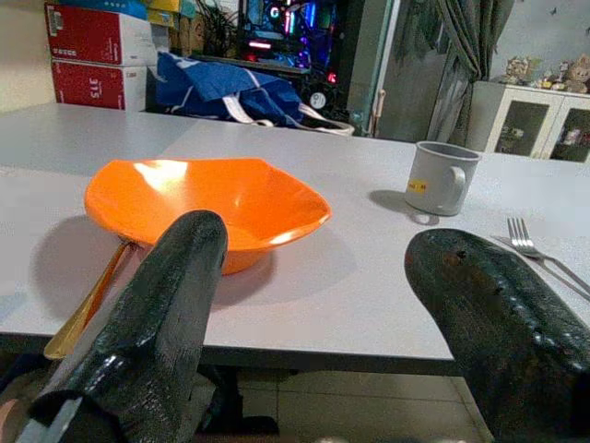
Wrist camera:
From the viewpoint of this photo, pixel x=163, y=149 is 0.613 meters away.
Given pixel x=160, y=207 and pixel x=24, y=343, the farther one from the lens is pixel x=160, y=207.
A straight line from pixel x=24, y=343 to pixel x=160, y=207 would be 0.151 meters long.
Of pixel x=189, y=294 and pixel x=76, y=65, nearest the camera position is pixel x=189, y=294.
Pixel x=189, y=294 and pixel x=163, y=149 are 0.588 meters apart.
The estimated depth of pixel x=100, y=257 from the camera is 0.303 meters.
